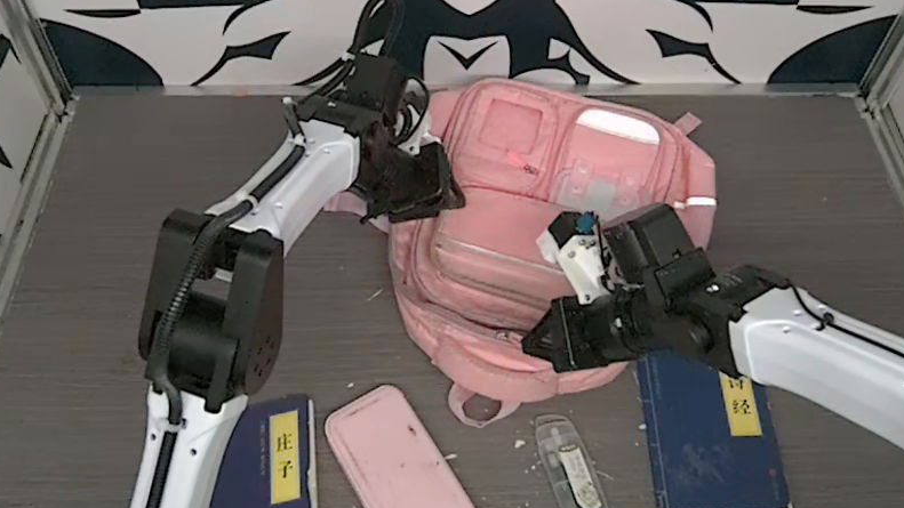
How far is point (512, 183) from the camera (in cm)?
108.0
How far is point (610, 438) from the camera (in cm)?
91.6
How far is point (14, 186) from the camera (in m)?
1.193
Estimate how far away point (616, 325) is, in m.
0.762
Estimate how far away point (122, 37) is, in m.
1.219
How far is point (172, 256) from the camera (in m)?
0.638
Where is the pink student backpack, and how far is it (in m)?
(473, 287), 0.978 m
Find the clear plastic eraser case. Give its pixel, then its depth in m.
(580, 491), 0.866 m
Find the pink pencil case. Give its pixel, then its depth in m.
(378, 440), 0.893 m
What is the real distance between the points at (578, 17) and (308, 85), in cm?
40.3
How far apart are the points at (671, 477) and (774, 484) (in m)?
0.101
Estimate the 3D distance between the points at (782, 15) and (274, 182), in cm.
82.2
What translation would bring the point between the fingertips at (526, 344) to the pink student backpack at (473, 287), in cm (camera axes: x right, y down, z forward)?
-4.8, -4.6, 9.8
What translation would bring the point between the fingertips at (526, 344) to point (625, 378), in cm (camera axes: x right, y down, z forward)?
11.9, 5.3, 8.1
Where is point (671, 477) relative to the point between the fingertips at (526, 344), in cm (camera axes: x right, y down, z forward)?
14.8, 13.7, 0.3
